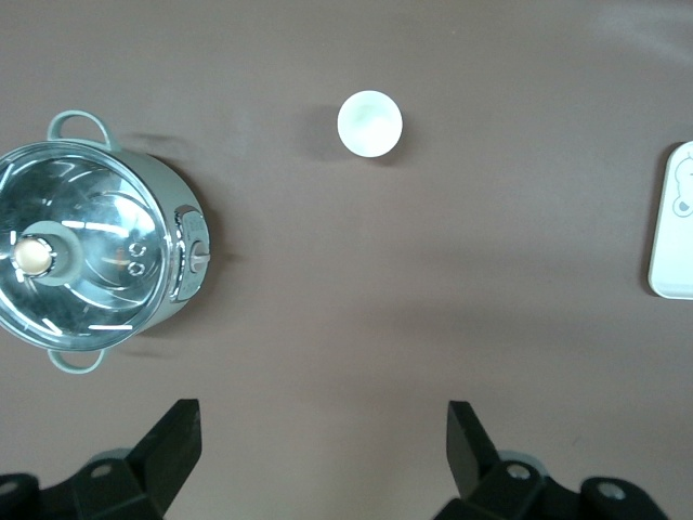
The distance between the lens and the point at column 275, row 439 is 65.2 centimeters.
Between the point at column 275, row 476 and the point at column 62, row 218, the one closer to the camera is the point at column 62, row 218.
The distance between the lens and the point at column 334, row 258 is 60.9 centimeters.
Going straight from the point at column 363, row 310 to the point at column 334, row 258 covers 8.8 centimeters.
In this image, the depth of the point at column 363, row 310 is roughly 62.0 centimeters.
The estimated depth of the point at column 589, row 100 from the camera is 57.2 centimeters.
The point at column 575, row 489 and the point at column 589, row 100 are 58.4 centimeters apart.
